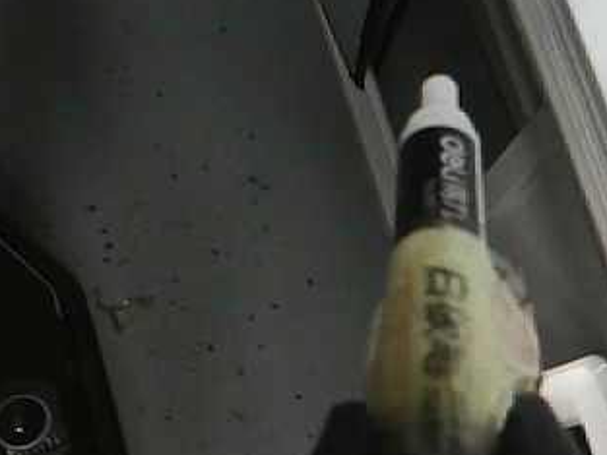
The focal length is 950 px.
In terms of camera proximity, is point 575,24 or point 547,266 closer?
point 575,24

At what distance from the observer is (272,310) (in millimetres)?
1111

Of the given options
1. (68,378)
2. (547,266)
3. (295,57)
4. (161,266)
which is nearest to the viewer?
(547,266)

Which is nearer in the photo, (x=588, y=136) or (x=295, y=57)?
(x=588, y=136)

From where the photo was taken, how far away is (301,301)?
1115 mm

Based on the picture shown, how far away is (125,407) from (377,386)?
0.989 meters

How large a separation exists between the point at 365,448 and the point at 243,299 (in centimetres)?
102.0

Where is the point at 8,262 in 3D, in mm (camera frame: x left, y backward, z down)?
(283, -980, 34)

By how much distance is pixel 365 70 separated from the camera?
700 millimetres

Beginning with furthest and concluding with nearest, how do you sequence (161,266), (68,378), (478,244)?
(161,266) → (68,378) → (478,244)

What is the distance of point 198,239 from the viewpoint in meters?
1.135

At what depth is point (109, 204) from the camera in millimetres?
1146

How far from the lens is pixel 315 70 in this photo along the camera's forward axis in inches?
47.26

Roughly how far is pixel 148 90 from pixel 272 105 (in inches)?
5.85

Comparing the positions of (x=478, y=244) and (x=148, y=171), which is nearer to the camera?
(x=478, y=244)

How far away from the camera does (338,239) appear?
113.8 centimetres

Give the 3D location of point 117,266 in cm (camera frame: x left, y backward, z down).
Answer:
(20.9, -112.3, 4.4)

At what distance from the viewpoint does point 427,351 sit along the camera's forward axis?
0.123 metres

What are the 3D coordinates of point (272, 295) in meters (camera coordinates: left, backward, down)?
(0.035, -1.117, 0.079)

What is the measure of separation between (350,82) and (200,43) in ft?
1.660

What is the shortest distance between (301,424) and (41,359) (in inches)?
11.54

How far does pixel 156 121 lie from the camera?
1.178 meters

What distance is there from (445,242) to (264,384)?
0.963 metres
